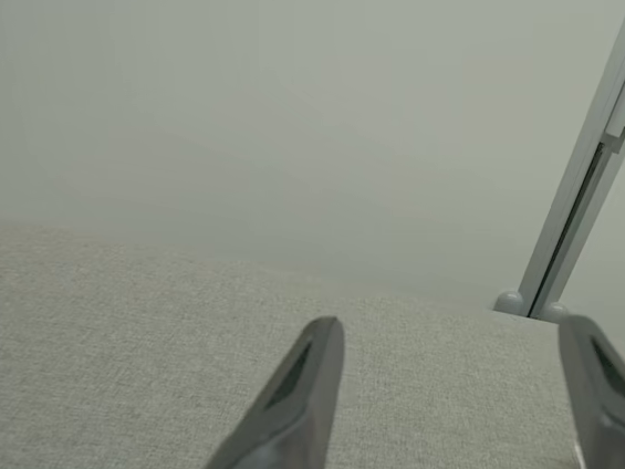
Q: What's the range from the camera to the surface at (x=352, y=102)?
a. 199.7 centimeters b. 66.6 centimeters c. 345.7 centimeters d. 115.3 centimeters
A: b. 66.6 centimeters
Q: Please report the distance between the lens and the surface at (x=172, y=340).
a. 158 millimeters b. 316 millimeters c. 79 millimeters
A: b. 316 millimeters
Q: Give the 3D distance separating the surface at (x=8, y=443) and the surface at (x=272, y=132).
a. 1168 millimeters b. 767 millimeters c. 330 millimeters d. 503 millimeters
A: d. 503 millimeters
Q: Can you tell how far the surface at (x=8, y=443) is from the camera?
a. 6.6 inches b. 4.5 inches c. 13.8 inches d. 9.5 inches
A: d. 9.5 inches
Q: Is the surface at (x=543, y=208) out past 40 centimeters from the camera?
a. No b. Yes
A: b. Yes
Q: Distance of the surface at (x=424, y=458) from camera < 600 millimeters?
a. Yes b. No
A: a. Yes
